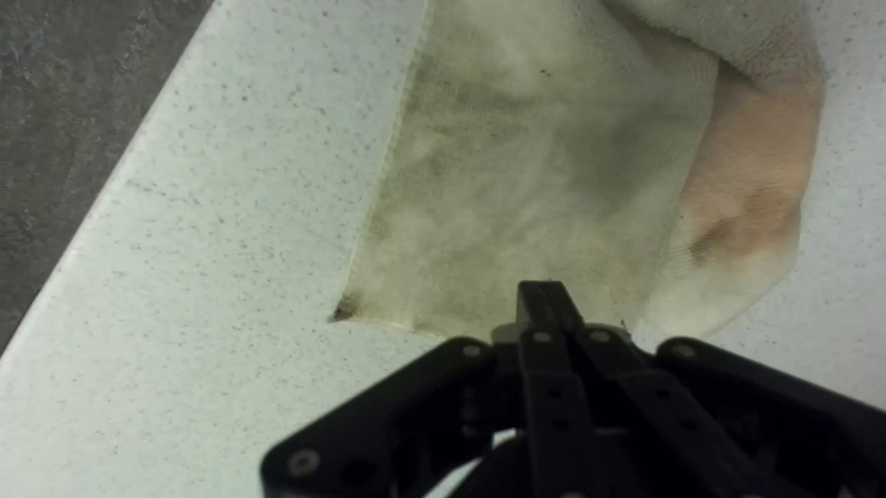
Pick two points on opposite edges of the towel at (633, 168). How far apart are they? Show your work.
Physical size ≈ 19.7 cm
Endpoints: (385, 168), (810, 169)
Size in the image = √((810 - 385)² + (169 - 168)²) = 425 px
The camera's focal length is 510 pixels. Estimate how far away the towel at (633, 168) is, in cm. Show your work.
Distance from the camera = focal length · physical size / size in the image = 510 · 19.7 / 425 = 23.6 cm
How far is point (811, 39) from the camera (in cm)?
20.4
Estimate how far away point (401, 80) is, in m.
0.20
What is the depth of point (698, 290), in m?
0.27
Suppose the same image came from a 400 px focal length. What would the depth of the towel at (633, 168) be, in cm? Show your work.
Distance from the camera = focal length · physical size / size in the image = 400 · 19.7 / 425 = 18.5 cm
